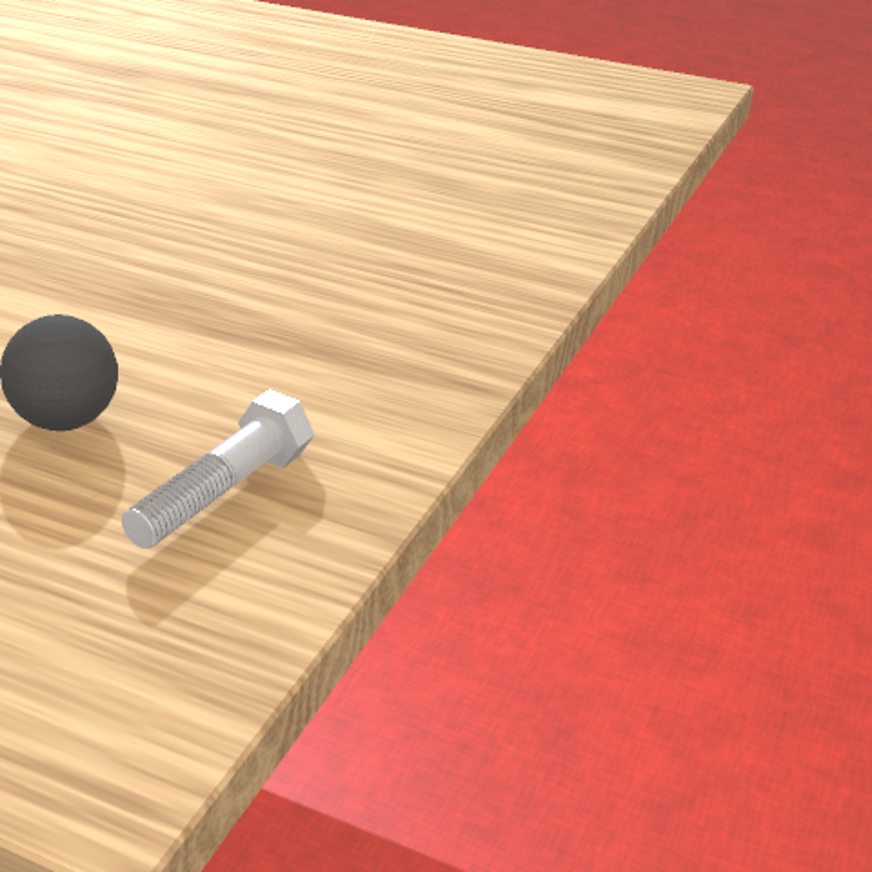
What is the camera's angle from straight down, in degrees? 57 degrees
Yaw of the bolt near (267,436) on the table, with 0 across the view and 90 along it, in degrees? 59 degrees
